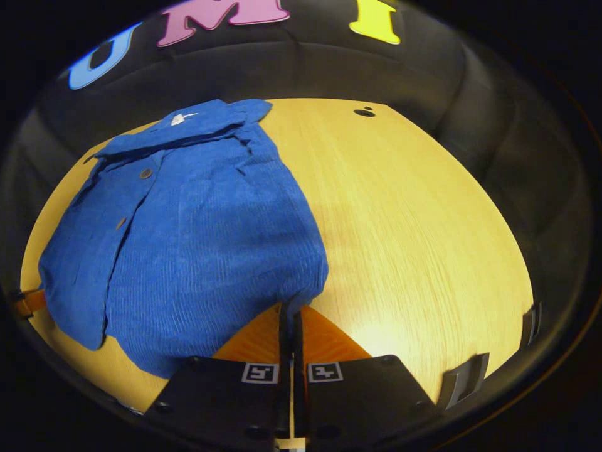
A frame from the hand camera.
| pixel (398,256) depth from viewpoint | 0.167 meters |
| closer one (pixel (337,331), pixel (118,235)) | pixel (337,331) |
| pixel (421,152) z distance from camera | 0.291 meters |
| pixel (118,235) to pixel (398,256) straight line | 0.294 meters |
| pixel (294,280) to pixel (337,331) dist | 0.059 meters |
